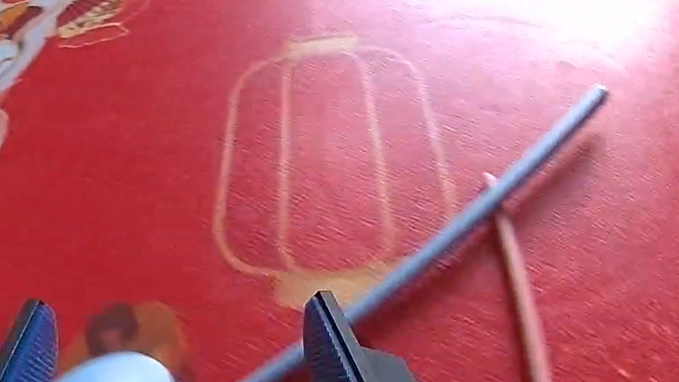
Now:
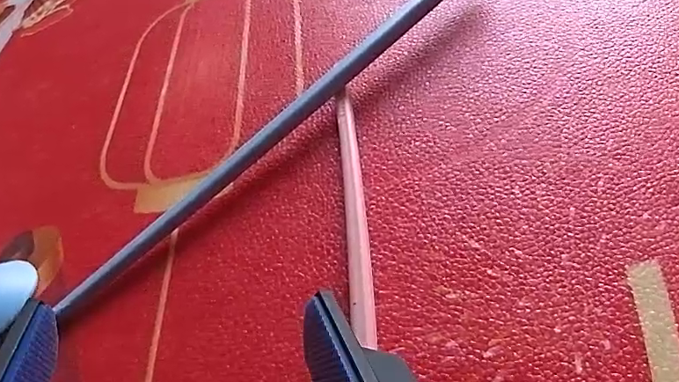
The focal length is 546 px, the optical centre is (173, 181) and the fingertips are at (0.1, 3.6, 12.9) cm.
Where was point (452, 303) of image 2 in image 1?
out of view
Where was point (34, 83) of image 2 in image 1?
[92, 110]
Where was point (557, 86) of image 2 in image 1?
[672, 228]
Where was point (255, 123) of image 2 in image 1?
[408, 224]
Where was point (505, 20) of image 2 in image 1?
[624, 154]
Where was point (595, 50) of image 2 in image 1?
out of view
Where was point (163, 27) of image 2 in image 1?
[262, 81]
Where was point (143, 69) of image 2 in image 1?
[249, 127]
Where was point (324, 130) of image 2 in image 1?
[480, 244]
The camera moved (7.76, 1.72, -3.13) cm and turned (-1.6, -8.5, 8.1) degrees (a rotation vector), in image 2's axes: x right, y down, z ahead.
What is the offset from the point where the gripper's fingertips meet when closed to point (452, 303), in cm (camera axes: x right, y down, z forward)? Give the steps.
Match in image 1: out of view, so can't triangulate
Estimated depth ≈ 11.7 cm
Right of the camera ≈ 6.7 cm
Down from the camera ≈ 2.9 cm
Offset = (right, down, depth) − fingertips = (6.7, 2.9, 11.7) − (0.1, 3.6, 12.9) = (6.6, -0.7, -1.2) cm
Is that point where the fingertips would close? no
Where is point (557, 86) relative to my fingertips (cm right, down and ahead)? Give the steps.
Match in image 1: (672, 228)
Lens distortion: too large to triangulate
Estimated depth ≈ 13.5 cm
Right of the camera ≈ 11.8 cm
Down from the camera ≈ -2.9 cm
Offset = (right, down, depth) − fingertips = (11.8, -2.9, 13.5) − (0.1, 3.6, 12.9) = (11.7, -6.5, 0.6) cm
Is that point where the fingertips would close? no
